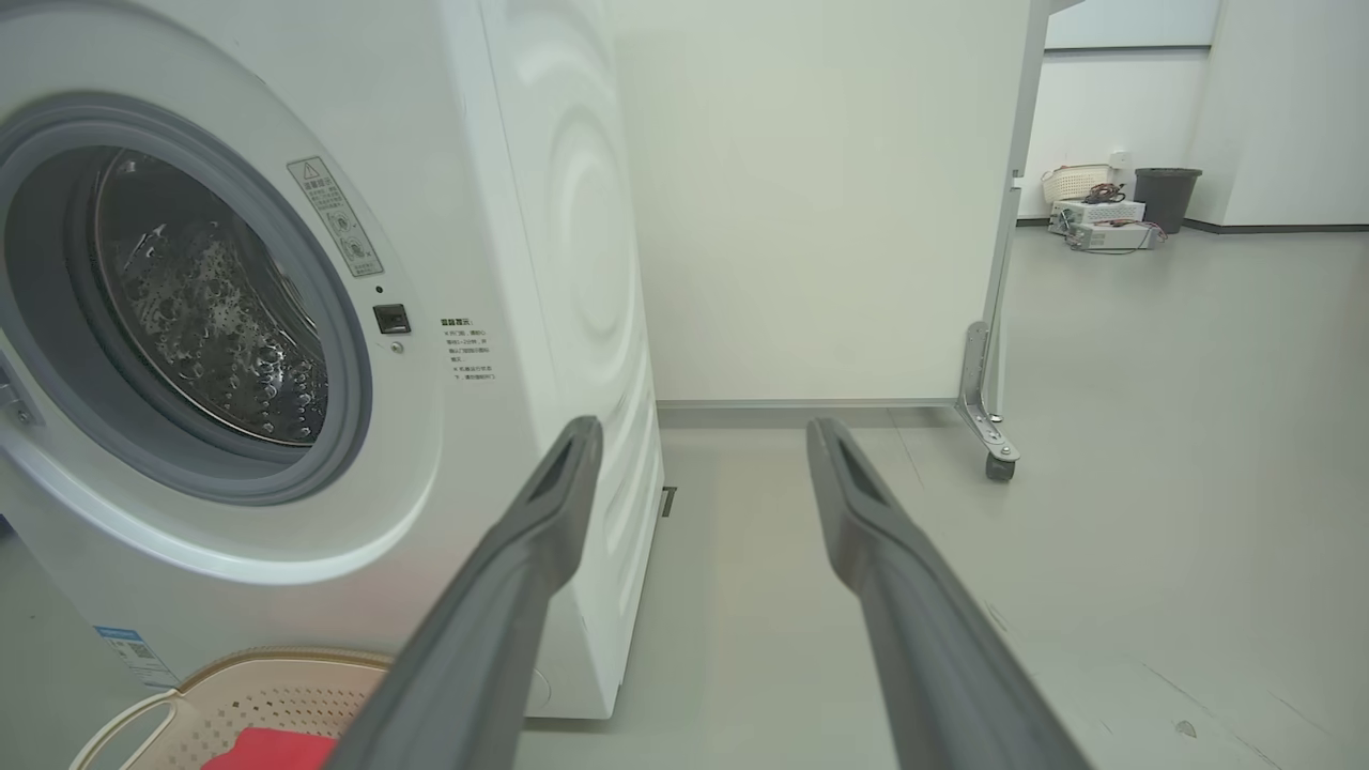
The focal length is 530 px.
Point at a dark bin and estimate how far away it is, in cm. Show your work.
Position in the image: (1165, 197)
Opposite edges: (1133, 197), (1188, 202)
Span in pixels = √((1188 − 1133)² + (202 − 197)²) = 55 px
True span ≈ 28.4 cm
Depth = focal length × true span ÷ span in pixels = 530 × 28.4 ÷ 55 = 273.7 cm
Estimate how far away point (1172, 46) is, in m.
2.66
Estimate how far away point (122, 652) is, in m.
0.57
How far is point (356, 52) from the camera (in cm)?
28.6
